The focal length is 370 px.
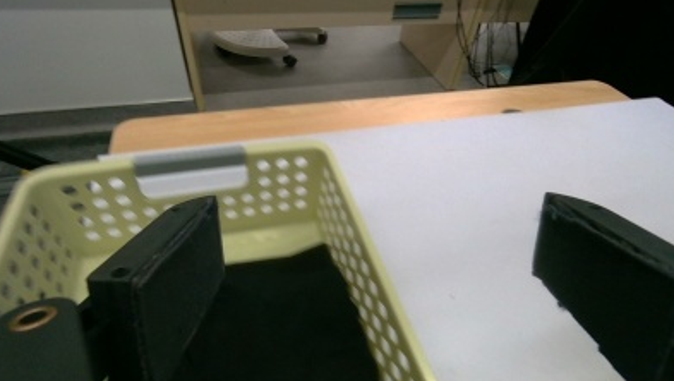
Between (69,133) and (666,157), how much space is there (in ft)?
5.371

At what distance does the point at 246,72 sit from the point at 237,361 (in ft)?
5.515

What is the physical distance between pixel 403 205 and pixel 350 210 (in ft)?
0.442

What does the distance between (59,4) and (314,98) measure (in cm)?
91.2

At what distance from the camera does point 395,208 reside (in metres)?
0.370

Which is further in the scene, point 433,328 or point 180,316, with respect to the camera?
point 433,328

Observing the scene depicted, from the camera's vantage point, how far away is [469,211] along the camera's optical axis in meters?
0.375

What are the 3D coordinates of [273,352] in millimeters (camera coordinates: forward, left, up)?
(237, 41, -104)

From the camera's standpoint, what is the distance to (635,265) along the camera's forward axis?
67mm

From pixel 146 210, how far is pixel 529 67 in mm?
1550

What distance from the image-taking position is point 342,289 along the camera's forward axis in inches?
10.20

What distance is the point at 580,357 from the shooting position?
0.907ft

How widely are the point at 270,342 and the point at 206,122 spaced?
324 mm

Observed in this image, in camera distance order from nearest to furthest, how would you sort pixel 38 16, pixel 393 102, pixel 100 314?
pixel 100 314
pixel 393 102
pixel 38 16

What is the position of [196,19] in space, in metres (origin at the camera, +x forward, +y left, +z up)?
(1.264, 0.480, 0.582)

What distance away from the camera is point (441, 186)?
399mm

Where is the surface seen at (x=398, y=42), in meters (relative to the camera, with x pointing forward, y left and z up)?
(2.132, -0.354, 0.853)

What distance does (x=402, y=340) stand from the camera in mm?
196

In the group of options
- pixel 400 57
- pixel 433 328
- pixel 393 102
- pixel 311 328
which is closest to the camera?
pixel 311 328

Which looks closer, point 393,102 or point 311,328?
point 311,328

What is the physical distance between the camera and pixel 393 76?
6.018 feet

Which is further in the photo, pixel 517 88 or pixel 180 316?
pixel 517 88

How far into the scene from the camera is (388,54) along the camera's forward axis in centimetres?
200.2
